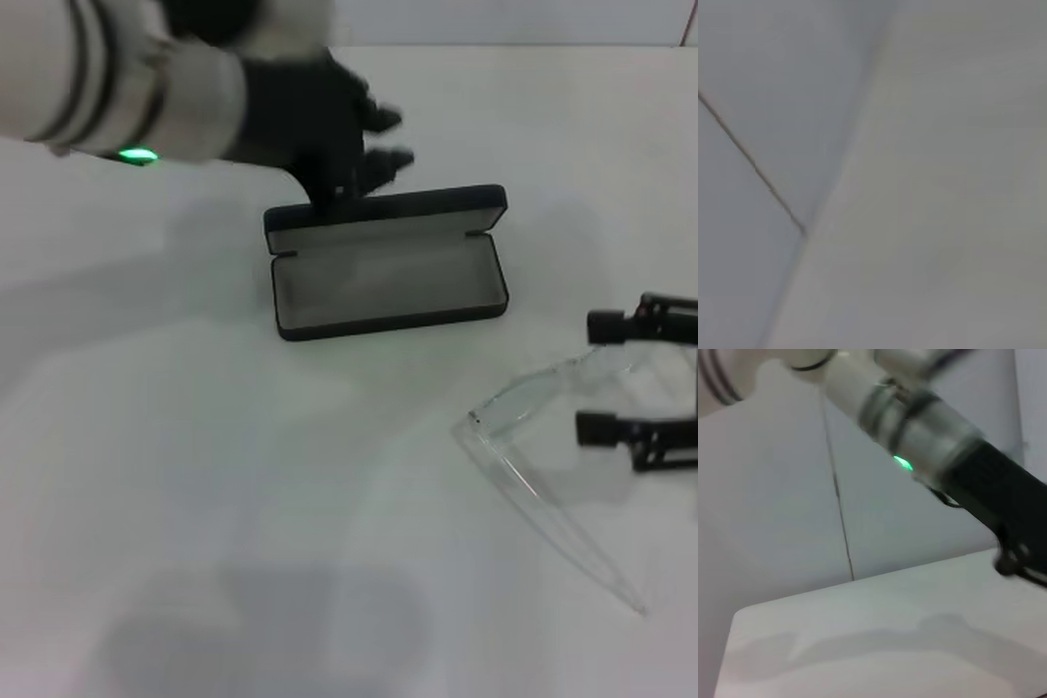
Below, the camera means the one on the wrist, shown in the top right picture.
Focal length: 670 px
- Under 26 cm from the camera, the point at (921,239)?
1. No
2. Yes
- 1
- Depth to the point at (1000,181), please.
1. 50.5 cm
2. 106.2 cm
3. 24.0 cm
- 1
- From the camera, how far is the point at (763,234)?
1. 204.8 cm
2. 22.4 cm
3. 97.9 cm
4. 46.8 cm
- 4
- What depth would a depth sensor at the camera report for the point at (857,193)?
1. 25.9 cm
2. 123.8 cm
3. 56.6 cm
- 3
- What is the true 3D distance from the point at (871,193) to the point at (1000,181)?
1. 11.1 cm
2. 7.6 cm
3. 5.2 cm
4. 3.5 cm
- 1
- How far are the point at (857,193) and the point at (763,234) from each other?
1. 12.0 cm
2. 77.1 cm
3. 22.3 cm
4. 41.4 cm
- 1
- How far back from the lens is the point at (794,106)?
1. 10.4 cm
2. 30.4 cm
3. 17.8 cm
4. 52.0 cm
- 4
